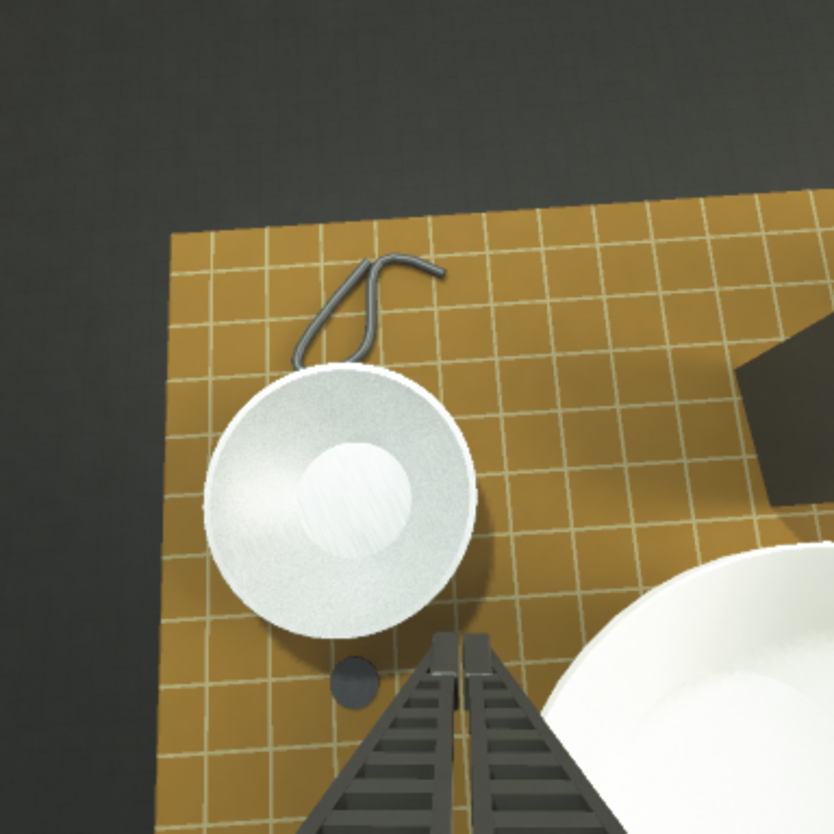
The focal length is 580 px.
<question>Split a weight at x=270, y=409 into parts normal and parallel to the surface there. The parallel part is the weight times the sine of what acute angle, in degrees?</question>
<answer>56</answer>
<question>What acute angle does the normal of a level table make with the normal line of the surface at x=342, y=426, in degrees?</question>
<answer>48</answer>
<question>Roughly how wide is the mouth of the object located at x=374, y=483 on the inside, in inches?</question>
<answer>4.9</answer>
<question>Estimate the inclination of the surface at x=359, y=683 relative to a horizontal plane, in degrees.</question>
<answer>0</answer>
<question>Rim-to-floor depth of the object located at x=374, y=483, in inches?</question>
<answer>1.6</answer>
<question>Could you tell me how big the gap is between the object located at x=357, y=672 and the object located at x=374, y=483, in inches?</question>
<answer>1.5</answer>
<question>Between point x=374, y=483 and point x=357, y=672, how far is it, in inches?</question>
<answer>3.9</answer>
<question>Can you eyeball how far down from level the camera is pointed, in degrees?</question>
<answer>78</answer>
